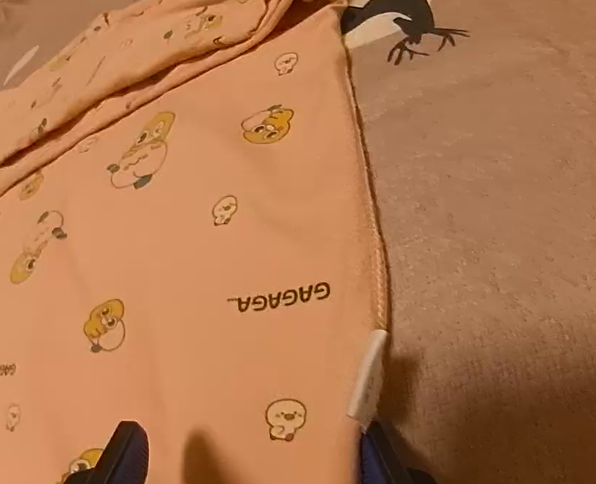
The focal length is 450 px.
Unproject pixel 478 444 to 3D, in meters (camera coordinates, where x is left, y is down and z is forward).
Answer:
(-0.042, 0.044, 0.089)

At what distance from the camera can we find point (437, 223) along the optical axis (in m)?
0.123

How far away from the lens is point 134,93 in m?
0.236

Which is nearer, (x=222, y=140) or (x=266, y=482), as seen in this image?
(x=266, y=482)

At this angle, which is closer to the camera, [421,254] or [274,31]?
[421,254]

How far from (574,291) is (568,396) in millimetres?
26

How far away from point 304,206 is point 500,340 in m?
0.070

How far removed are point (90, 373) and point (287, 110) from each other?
0.121 meters

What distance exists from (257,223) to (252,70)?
0.291 ft

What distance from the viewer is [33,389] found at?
0.152m

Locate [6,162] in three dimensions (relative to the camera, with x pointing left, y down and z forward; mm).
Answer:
(206, -66, 276)

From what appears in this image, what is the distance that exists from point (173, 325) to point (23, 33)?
57.0 centimetres

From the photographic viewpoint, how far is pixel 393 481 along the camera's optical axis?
0.079 metres

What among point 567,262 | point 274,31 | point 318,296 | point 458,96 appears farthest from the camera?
point 274,31

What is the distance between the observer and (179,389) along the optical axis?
0.127m

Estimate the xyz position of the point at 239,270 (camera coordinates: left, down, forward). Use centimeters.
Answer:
(1.8, 0.9, 14.0)

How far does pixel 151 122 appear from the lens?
209mm

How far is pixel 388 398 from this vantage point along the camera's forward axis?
0.338 ft

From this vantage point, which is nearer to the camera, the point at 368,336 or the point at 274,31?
the point at 368,336

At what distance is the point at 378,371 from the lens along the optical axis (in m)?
0.104

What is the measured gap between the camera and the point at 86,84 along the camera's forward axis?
0.280 metres

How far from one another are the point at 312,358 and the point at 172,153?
0.375ft

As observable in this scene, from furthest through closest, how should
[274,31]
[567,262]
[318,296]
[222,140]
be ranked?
[274,31] > [222,140] > [318,296] > [567,262]
